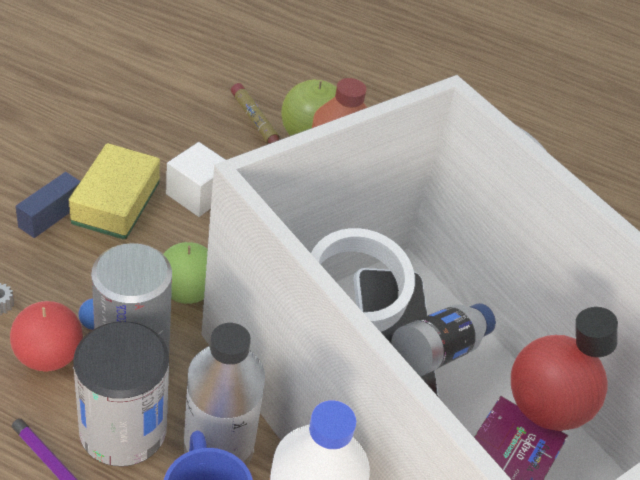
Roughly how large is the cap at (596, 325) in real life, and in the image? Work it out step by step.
Physical size: about 3.8 cm
Edge pixels: (596, 307), (596, 356)
Apparent size = 356 - 307 = 49 px
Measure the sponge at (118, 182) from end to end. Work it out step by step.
Physical size: about 9.8 cm
Edge pixels: (91, 229), (137, 152)
Apparent size = sqrt((137 - 91)^2 + (229 - 152)^2) = 90 px
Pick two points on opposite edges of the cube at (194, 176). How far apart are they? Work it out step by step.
Physical size: about 6.5 cm
Edge pixels: (178, 201), (212, 151)
Apparent size = sqrt((212 - 178)^2 + (201 - 151)^2) = 60 px
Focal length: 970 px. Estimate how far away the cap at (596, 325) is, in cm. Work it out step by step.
Distance from the camera = focal length * physical size / apparent size = 970 * 3.8 / 49 = 75.2 cm
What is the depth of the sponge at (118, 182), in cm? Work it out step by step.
Distance from the camera = focal length * physical size / apparent size = 970 * 9.8 / 90 = 105.6 cm
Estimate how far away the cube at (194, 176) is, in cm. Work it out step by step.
Distance from the camera = focal length * physical size / apparent size = 970 * 6.5 / 60 = 105.1 cm
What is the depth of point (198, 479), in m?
0.75
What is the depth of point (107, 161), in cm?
101.6
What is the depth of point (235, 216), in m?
0.77
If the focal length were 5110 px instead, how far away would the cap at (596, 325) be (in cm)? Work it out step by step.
Distance from the camera = focal length * physical size / apparent size = 5110 * 3.8 / 49 = 396.3 cm
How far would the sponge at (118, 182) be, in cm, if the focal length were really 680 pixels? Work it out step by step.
Distance from the camera = focal length * physical size / apparent size = 680 * 9.8 / 90 = 74.0 cm
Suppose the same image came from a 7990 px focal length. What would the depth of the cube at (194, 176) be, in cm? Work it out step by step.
Distance from the camera = focal length * physical size / apparent size = 7990 * 6.5 / 60 = 865.6 cm
